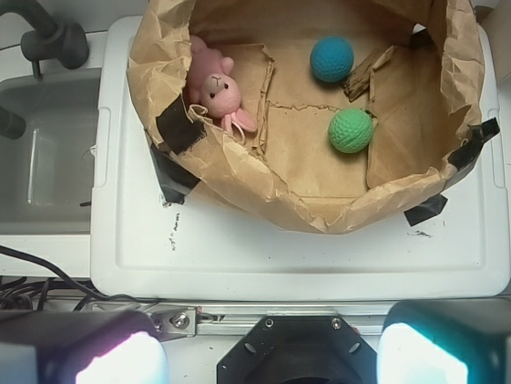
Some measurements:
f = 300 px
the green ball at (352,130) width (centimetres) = 4.1
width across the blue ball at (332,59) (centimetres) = 4.0
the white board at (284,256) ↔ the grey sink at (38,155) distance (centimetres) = 29.6
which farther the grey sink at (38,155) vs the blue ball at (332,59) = grey sink
